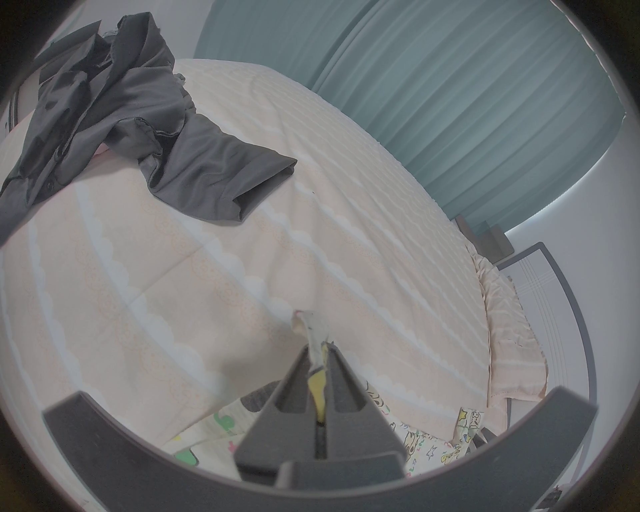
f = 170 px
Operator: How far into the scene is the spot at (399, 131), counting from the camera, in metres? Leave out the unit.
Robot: 0.909
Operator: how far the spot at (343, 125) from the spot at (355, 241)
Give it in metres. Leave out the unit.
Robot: 0.600
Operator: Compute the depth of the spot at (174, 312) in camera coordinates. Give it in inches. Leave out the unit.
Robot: 3.9
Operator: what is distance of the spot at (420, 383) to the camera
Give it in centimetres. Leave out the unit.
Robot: 18.0
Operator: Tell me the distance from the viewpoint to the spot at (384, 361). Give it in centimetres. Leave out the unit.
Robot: 16.9
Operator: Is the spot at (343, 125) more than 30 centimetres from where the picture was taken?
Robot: yes
